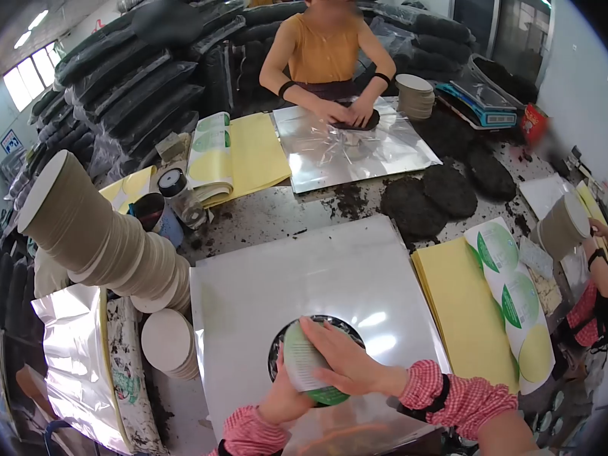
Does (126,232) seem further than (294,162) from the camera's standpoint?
No

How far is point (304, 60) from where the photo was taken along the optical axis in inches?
29.71

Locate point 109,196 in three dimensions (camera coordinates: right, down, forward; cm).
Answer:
(-73.7, -13.0, 65.6)

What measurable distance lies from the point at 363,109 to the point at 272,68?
0.357 meters

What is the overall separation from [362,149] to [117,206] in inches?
35.21

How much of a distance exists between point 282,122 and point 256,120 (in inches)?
7.01

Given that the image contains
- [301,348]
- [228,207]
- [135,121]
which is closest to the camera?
[301,348]

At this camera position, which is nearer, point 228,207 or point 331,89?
point 228,207

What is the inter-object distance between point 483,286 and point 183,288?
0.755m

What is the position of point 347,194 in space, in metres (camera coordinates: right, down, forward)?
(0.124, -0.096, 0.651)

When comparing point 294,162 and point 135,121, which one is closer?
point 294,162

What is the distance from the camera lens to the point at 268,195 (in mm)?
683

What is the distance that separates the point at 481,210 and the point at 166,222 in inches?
35.77

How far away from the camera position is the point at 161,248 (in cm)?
43.1

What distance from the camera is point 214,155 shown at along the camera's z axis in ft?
2.423

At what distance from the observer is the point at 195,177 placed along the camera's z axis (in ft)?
2.211

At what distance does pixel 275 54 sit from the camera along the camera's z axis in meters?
0.683

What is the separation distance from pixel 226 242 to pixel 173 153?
1.459ft

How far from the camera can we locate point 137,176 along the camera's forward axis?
0.691 m

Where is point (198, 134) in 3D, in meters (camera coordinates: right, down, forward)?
(-0.404, -0.366, 0.792)

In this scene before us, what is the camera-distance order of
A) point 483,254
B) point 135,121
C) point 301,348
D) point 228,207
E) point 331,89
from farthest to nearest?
point 135,121 > point 331,89 > point 228,207 > point 483,254 > point 301,348

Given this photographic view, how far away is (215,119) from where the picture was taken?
0.869 meters

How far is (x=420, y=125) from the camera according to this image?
76.1 centimetres
